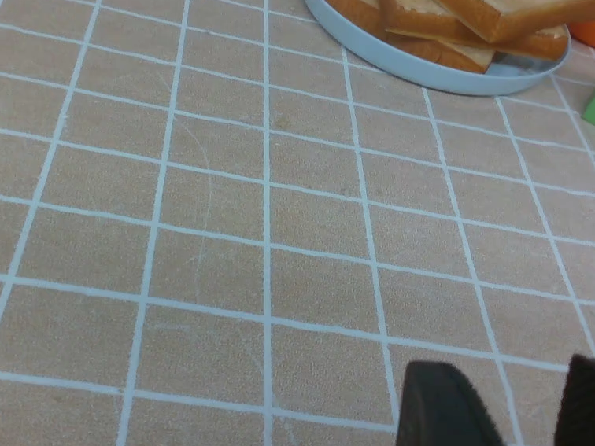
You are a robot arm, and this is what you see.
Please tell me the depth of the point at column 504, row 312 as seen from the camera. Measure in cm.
30.1 cm
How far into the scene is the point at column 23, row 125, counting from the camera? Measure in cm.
30.2 cm
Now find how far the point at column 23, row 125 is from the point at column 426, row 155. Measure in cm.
19.6 cm
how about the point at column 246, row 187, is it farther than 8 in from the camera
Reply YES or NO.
YES
